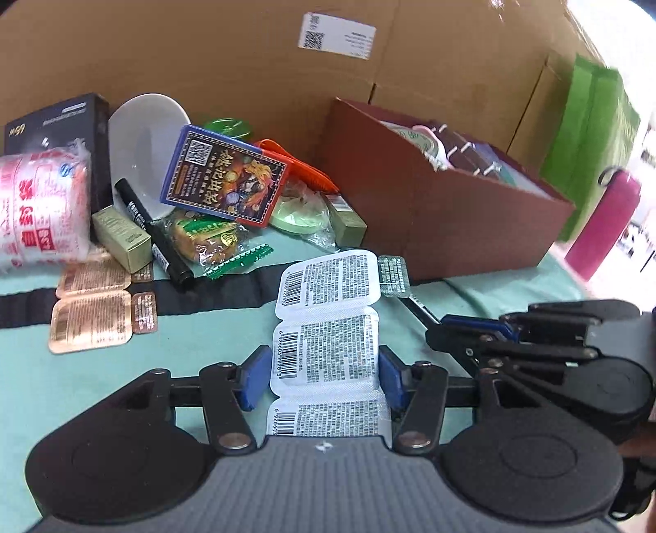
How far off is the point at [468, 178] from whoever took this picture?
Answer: 18.5 centimetres
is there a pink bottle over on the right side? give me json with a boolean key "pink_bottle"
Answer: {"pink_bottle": true}
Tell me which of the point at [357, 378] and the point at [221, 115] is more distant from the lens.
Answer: the point at [221, 115]
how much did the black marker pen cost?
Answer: can't tell from the photo
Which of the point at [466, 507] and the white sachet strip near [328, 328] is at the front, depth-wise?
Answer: the point at [466, 507]
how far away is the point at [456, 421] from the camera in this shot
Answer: 15.7 centimetres
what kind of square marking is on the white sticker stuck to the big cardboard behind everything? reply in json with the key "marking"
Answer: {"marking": "qr code"}
